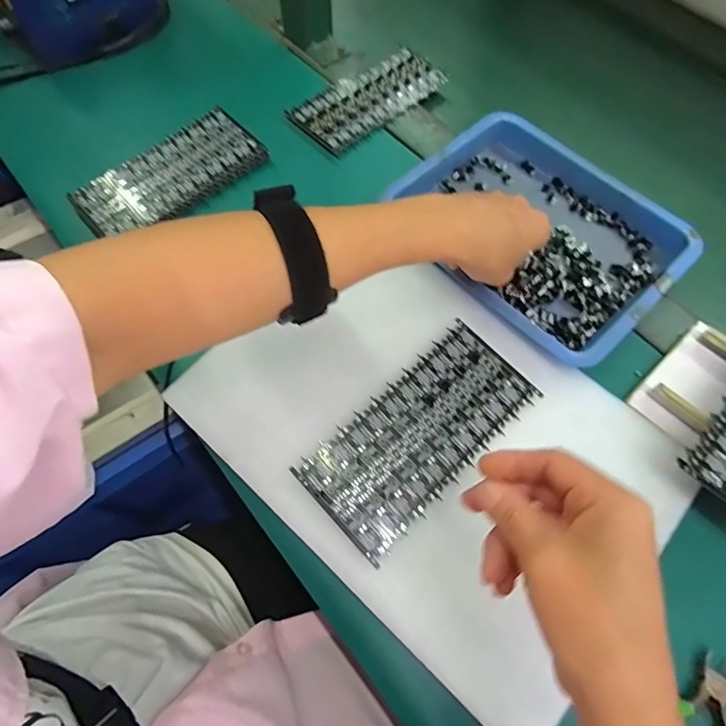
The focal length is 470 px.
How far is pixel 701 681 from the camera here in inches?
10.52

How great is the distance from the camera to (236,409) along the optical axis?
334 millimetres

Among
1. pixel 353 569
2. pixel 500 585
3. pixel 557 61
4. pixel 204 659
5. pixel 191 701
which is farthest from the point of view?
pixel 557 61

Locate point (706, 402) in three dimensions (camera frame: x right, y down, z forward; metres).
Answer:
(0.242, 0.028, 0.327)

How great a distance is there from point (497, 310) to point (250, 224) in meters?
0.208

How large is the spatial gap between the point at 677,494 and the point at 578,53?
0.555 m

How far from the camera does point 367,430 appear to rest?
318 millimetres

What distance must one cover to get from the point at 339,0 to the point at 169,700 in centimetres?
69.2

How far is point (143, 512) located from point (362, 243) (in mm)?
492

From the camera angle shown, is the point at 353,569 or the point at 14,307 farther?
the point at 353,569

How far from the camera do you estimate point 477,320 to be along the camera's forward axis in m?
0.353

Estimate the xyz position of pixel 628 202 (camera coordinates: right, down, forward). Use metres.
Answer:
(0.227, -0.137, 0.399)

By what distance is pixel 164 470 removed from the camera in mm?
580

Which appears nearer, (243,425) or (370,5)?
(243,425)

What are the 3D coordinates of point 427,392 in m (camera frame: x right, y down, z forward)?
(0.046, 0.021, 0.329)

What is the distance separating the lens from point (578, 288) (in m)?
0.374

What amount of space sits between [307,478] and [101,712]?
190mm

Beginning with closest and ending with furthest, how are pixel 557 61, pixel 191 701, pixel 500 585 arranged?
pixel 500 585, pixel 191 701, pixel 557 61

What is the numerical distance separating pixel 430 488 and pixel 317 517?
0.076 metres

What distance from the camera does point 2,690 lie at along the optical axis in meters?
0.190

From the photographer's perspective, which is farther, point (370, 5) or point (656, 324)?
point (370, 5)

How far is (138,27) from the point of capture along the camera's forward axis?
1.732 feet

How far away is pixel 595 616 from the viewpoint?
0.531 feet
